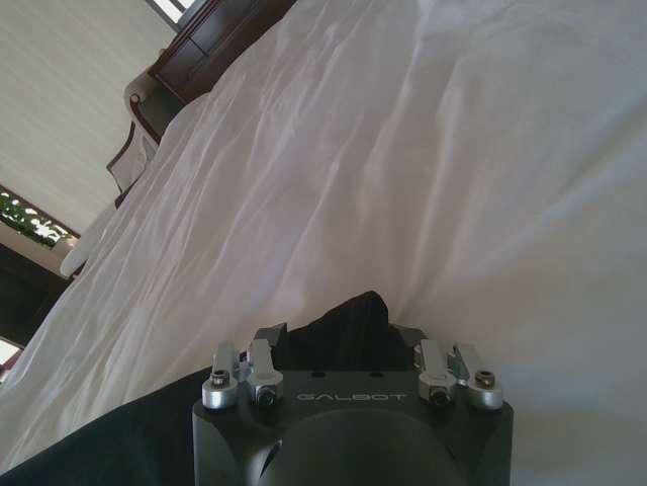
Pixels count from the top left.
How far into the scene is the point at (x=33, y=432), counting from the camera?
~457 mm.
How much extra distance from the camera does the point at (x=86, y=20) have compared with the point at (x=261, y=309)?
~2695 mm.
Length of the straight line joining the point at (x=360, y=126) and the point at (x=86, y=20)?
~3560 mm.
Compute the depth of the point at (x=457, y=95) in camera coordinates.
~289 mm.
From where this photo was taken, how far away is the point at (x=360, y=126)?
~372 mm.
From the camera's point of view, is the point at (x=383, y=103) more than 250 mm away?
Yep.
